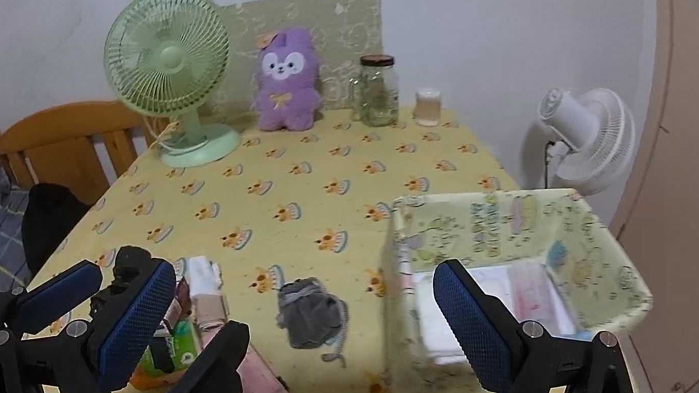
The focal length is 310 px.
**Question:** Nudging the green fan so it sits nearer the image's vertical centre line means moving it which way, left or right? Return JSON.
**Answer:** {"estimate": "right"}

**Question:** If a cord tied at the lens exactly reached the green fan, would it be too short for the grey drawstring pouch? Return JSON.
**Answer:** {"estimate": "no"}

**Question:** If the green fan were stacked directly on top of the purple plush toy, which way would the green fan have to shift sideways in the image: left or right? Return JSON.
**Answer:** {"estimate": "right"}

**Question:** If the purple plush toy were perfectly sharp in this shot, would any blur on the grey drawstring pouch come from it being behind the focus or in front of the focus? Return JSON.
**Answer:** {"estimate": "in front of the focus"}

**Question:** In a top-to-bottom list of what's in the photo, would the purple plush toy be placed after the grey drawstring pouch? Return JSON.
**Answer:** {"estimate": "no"}

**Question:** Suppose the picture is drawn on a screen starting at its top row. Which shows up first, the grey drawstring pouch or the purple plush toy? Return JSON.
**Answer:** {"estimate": "the purple plush toy"}

